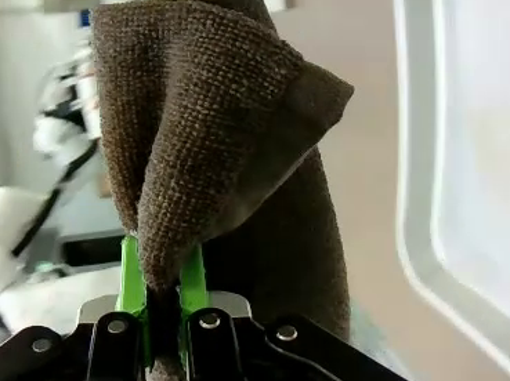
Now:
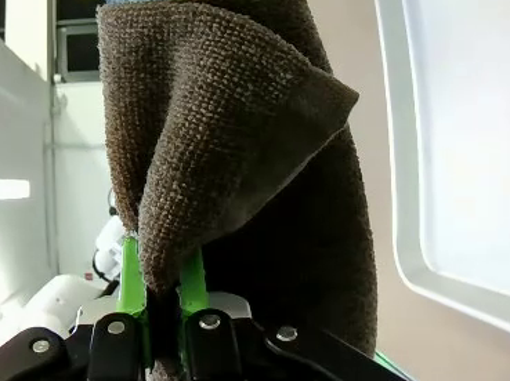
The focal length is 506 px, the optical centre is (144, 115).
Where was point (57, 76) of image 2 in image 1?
out of view
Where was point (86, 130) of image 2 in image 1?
out of view
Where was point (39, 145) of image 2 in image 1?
out of view
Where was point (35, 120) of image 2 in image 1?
out of view
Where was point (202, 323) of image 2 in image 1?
on the gripper
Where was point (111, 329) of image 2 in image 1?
on the gripper
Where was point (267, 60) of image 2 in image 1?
moved
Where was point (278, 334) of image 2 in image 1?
on the gripper
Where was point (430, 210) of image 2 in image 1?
[448, 188]
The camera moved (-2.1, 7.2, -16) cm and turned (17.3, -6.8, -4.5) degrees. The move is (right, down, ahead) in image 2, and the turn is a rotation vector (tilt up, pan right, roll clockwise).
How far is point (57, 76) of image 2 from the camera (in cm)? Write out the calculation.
Same point in image 1: out of view, so can't triangulate
Depth by eye: about 598.5 cm
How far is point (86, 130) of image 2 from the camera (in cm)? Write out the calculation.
Same point in image 1: out of view, so can't triangulate
Depth by eye: about 600.2 cm
